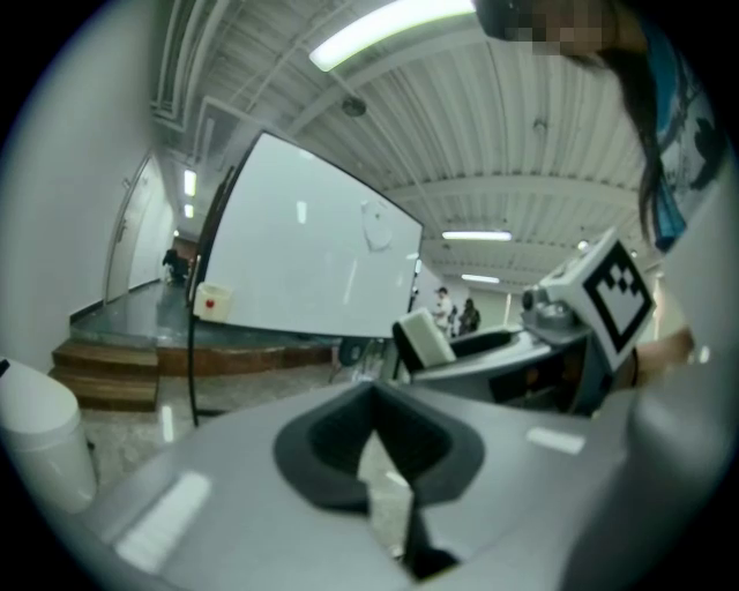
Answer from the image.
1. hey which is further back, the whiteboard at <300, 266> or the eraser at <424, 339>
the whiteboard
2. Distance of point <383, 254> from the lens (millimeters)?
1083 mm
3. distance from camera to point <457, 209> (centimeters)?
273.5 cm
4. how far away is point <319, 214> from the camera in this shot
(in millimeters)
800 mm
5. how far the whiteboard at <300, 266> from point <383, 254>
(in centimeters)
52.6 cm
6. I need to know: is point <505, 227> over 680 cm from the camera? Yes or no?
no
